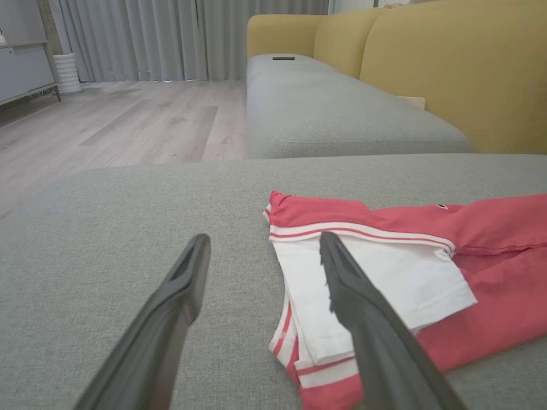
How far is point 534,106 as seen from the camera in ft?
2.09

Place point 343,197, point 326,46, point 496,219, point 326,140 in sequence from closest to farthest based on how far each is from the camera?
point 496,219
point 343,197
point 326,140
point 326,46

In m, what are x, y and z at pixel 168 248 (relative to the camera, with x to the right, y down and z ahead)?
(-0.103, 0.043, 0.268)

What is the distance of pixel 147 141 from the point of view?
5.319 ft

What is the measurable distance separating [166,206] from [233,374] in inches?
8.59

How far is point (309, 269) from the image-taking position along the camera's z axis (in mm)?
229

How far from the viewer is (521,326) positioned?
196mm

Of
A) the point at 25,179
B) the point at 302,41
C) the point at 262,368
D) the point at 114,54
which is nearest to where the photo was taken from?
the point at 262,368

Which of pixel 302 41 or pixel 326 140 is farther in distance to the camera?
pixel 302 41

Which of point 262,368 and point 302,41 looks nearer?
point 262,368

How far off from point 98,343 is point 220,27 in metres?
3.86

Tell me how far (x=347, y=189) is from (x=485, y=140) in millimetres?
622

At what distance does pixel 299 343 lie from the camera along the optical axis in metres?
0.18

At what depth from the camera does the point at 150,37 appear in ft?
10.71

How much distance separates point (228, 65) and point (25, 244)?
374.4 centimetres

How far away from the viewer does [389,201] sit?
0.34m

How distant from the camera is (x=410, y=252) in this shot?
0.23m

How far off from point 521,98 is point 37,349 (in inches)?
37.57

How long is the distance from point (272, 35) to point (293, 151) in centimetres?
243.9

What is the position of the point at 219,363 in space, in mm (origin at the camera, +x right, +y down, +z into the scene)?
(-36, 107, 181)

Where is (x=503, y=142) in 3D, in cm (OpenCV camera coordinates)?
(57.6, -15.8, 70.5)

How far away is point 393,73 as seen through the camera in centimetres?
123.3

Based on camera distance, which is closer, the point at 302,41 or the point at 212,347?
the point at 212,347
